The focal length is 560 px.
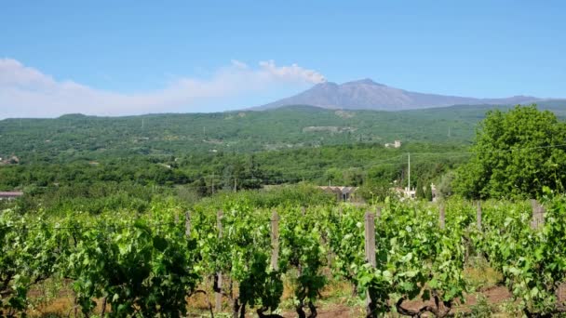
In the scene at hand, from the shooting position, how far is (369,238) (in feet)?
20.9

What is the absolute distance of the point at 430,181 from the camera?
2452 inches

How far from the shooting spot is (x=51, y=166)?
232 ft

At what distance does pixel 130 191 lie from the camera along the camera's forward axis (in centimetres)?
5091

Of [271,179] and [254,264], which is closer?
[254,264]

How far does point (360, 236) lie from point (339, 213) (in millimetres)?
5208

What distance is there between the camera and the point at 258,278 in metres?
6.11

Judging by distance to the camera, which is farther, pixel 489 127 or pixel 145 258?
pixel 489 127

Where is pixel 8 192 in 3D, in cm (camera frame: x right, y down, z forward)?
(-2713, 336, 5553)

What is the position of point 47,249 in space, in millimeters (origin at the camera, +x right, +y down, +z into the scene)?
(-3894, 1498, 9258)

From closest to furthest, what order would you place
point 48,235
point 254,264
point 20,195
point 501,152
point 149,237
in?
point 149,237, point 254,264, point 48,235, point 501,152, point 20,195

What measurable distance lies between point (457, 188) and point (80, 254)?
2924cm

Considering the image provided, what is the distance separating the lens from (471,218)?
54.2ft

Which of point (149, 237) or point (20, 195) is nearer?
point (149, 237)

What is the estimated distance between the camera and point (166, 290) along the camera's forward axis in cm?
534

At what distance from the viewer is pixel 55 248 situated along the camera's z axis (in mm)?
10297

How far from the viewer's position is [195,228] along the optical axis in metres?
9.17

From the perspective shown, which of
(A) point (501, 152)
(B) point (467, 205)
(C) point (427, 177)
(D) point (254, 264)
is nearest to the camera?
(D) point (254, 264)

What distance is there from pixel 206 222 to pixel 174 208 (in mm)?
3141

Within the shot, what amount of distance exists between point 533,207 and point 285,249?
19.6 ft

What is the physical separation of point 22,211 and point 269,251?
35.5 m

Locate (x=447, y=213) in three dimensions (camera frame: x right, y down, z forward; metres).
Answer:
(4.69, 1.55, 16.00)

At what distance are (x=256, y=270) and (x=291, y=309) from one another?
3308mm
